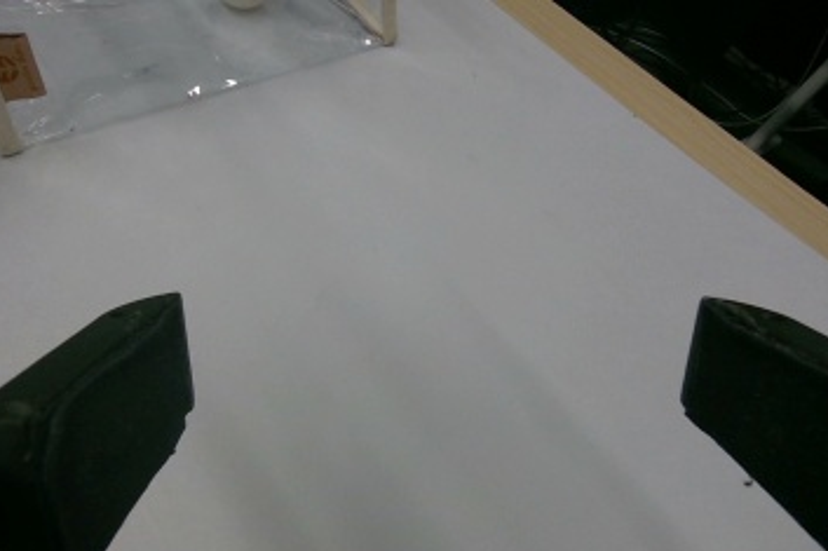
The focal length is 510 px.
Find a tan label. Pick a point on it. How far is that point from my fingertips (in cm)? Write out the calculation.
Where the fingertips would meet: at (433, 310), depth ≈ 11.2 cm
Tan label: at (10, 66), depth ≈ 22.6 cm
Ahead = object depth - fingertip depth = 22.6 - 11.2 = 11.4 cm
Right of the fingertips ≈ -17.9 cm
Down from the fingertips ≈ -10.2 cm
Total distance = √(ahead² + right² + down²) = √(11.4² + (-17.9)² + (-10.2)²) = 23.5 cm
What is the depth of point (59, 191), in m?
0.245
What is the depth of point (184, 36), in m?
0.327
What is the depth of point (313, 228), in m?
0.259
